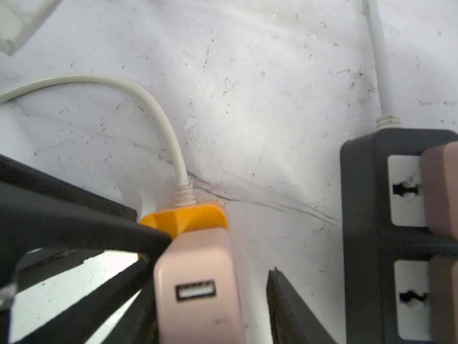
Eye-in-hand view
If the black strip gets picked up only if it is not closer to the camera than the pink plug, does the black strip get picked up? -> yes
Suppose you skip the black strip except when it is farther from the camera than the pink plug. Do you skip the black strip? -> no
If you cut the picture in two and binned the half with the black strip, which half, left or right, did you bin? -> right
Is the left half of the image free of the black strip? -> yes
